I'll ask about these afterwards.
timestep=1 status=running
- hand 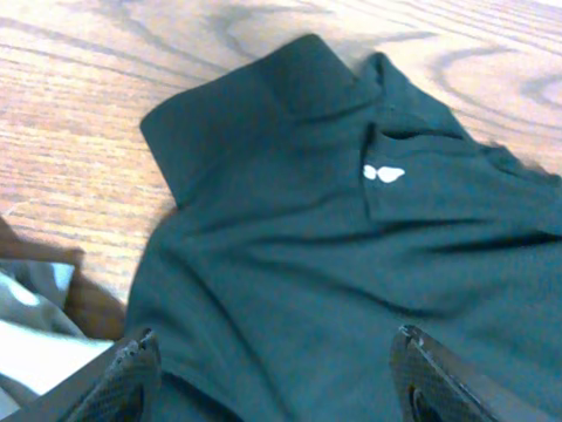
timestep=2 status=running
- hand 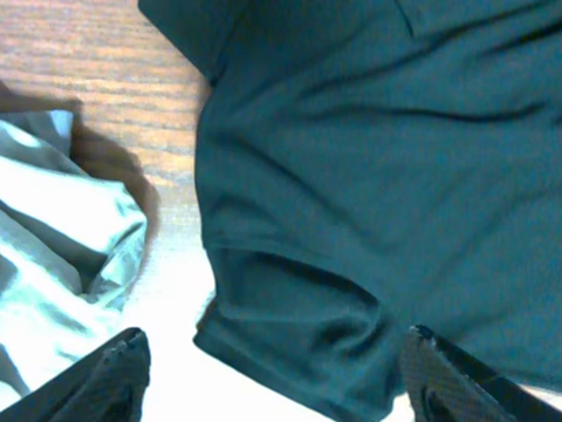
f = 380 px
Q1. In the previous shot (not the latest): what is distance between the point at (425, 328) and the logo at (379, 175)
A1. The logo at (379, 175) lies at a distance from the point at (425, 328) of about 5.2 inches.

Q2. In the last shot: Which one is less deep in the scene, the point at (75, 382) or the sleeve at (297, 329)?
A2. Comparing how far the point at (75, 382) and the sleeve at (297, 329) are from the camera, the nearer is the point at (75, 382).

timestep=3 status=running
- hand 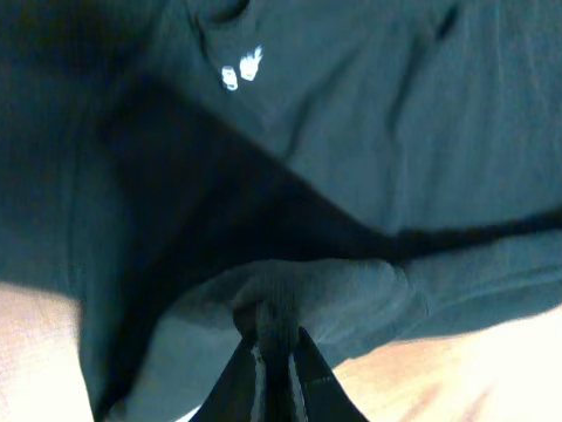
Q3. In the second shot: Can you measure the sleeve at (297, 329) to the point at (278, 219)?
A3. As the crow flies, the sleeve at (297, 329) to the point at (278, 219) is 3.2 inches.

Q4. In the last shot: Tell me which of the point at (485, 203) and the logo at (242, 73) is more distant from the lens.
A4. Between the point at (485, 203) and the logo at (242, 73), the object deeper in the scene is the point at (485, 203).

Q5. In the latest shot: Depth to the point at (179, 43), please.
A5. The point at (179, 43) has a depth from the camera of 8.7 inches.

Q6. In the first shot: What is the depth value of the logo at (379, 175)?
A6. The logo at (379, 175) sits 12.8 inches from the camera.

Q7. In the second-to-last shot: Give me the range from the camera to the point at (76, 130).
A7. The estimated depth of the point at (76, 130) from the camera is 10.0 inches.

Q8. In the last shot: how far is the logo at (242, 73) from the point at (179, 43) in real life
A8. A straight line from the point at (179, 43) to the logo at (242, 73) would be 1.6 inches long.

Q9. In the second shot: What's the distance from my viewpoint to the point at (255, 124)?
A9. The z-distance from the camera to the point at (255, 124) is 10.5 inches.

